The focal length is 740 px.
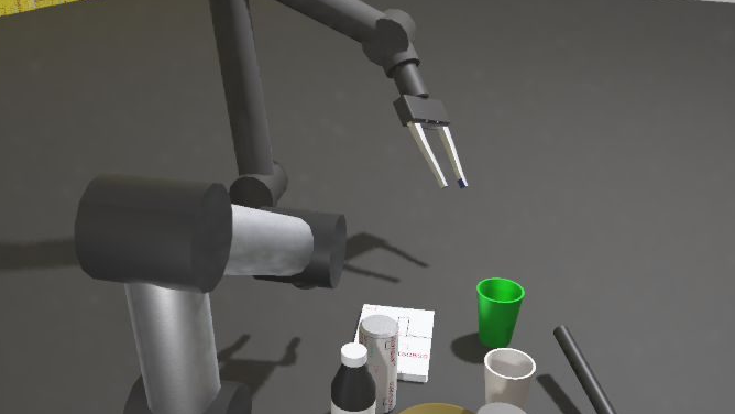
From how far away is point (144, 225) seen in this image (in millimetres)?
560

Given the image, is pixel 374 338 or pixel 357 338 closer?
pixel 374 338

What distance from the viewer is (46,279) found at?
1305mm

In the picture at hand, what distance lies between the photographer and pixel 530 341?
3.847ft

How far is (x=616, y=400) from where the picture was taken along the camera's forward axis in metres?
1.05

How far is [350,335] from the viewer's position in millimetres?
1175

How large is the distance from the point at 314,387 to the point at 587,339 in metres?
0.44

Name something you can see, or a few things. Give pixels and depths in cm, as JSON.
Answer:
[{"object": "cup", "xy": [511, 368], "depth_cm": 101.1}, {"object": "bottle", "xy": [353, 413], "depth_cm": 86.4}]

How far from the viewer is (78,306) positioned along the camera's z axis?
1.23m

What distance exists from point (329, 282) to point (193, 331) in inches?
10.29

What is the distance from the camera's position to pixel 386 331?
956mm

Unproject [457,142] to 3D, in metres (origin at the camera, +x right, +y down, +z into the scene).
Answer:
(0.236, -0.170, 1.973)

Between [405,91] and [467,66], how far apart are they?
1387 mm

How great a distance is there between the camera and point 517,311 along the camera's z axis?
3.712ft

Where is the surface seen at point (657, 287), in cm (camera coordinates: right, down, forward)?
(50.8, 14.3, 132.9)

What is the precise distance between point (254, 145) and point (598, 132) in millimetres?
1109
